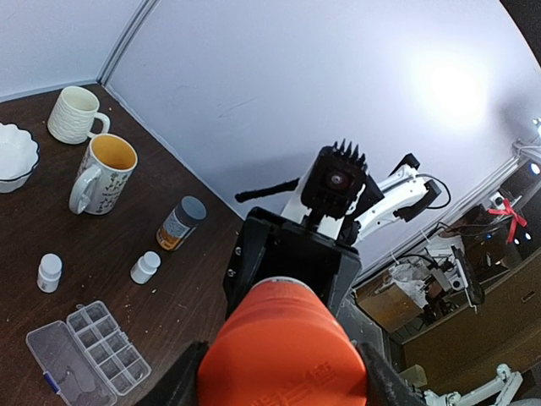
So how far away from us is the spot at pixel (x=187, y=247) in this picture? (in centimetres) Roughly 56.1cm from the viewpoint.
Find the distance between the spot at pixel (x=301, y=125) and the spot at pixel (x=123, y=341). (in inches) Just about 24.1in.
